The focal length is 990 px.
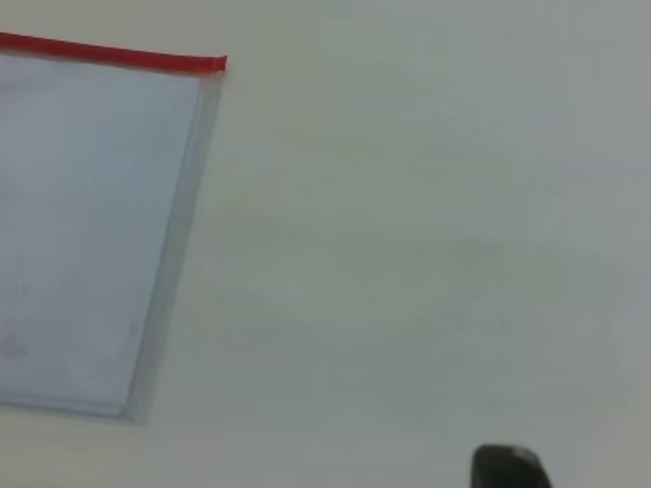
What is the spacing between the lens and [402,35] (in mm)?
629

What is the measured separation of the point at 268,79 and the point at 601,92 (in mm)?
205

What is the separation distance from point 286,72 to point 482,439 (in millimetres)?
253

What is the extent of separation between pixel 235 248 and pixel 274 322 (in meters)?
0.050

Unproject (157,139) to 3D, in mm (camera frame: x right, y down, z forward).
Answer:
(-97, -61, 575)

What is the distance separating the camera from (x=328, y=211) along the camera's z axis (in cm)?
55.8

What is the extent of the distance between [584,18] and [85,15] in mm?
318

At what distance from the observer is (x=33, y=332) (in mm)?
508

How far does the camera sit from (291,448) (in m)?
0.485

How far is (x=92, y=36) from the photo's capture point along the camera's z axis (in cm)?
61.2

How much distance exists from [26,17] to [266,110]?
0.164 metres

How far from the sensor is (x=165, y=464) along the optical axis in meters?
0.477

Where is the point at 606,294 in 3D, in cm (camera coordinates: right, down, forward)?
(15.2, 2.7, 54.0)

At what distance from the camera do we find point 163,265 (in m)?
0.533

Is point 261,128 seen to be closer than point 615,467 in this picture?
No

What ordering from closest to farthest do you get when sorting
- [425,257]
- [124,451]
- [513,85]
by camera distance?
1. [124,451]
2. [425,257]
3. [513,85]

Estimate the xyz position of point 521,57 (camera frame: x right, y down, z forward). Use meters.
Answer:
(0.123, -0.117, 0.625)

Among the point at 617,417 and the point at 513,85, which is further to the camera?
the point at 513,85

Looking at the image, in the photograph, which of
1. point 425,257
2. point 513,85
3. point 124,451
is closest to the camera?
point 124,451

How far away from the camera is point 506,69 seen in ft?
2.032

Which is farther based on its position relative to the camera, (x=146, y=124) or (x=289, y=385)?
(x=146, y=124)

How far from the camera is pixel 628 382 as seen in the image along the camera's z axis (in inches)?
20.24

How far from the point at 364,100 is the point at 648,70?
7.14 inches
